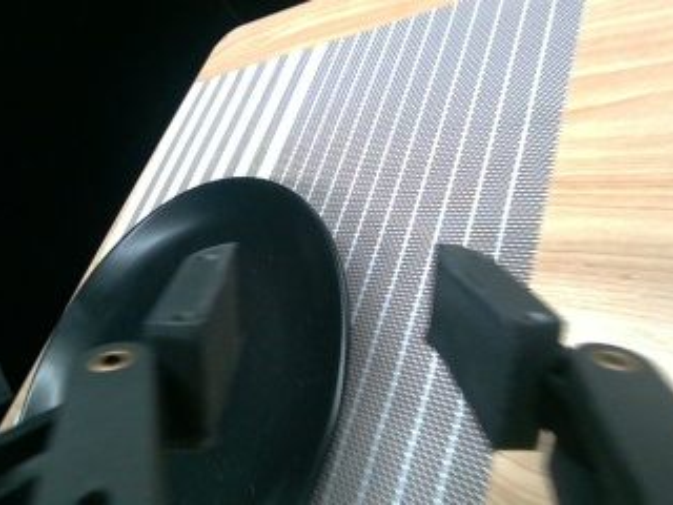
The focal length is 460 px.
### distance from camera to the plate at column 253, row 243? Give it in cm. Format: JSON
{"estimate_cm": 23.2}

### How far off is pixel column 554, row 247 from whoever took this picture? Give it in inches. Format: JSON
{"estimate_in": 6.4}

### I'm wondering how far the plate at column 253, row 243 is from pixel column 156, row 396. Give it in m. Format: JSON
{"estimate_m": 0.173}

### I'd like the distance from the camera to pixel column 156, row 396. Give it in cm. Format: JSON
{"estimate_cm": 6.2}

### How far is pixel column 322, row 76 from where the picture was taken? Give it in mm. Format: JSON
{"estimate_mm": 289}

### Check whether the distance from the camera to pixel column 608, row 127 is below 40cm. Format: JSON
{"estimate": true}

